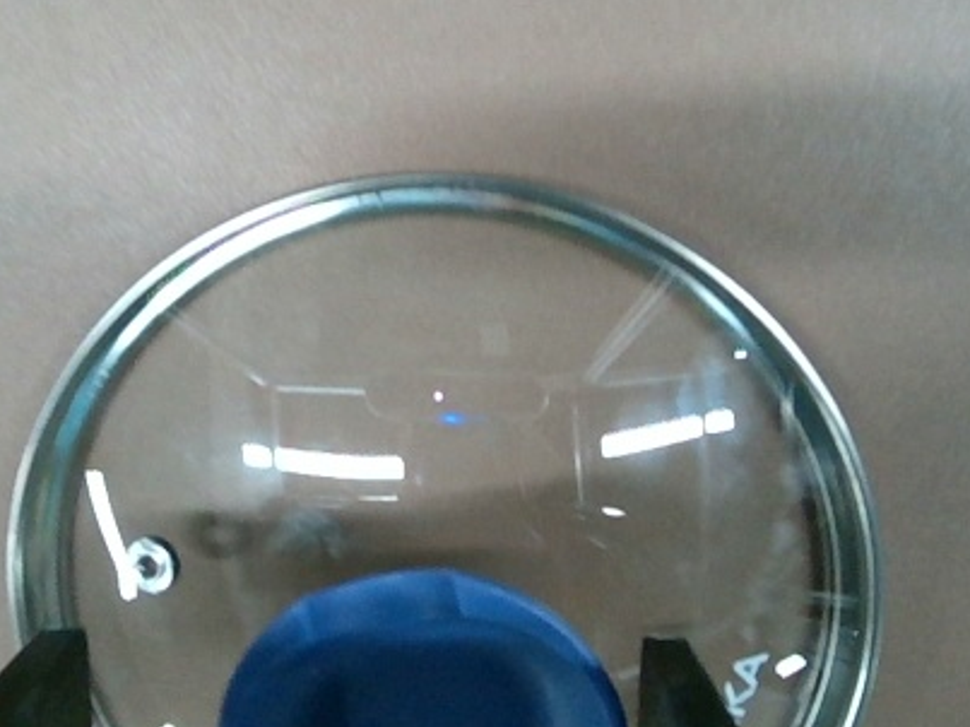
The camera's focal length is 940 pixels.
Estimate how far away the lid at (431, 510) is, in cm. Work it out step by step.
Real size ~ 17.5 cm
Edges: (18, 620), (833, 405)
Size in the image = sqrt((833 - 18)**2 + (620 - 405)**2) = 843 px
Distance = focal length * real size / size in the image = 940 * 17.5 / 843 = 19.5 cm
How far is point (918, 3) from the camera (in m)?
0.17
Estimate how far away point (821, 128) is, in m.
0.17
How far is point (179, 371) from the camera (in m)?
0.19
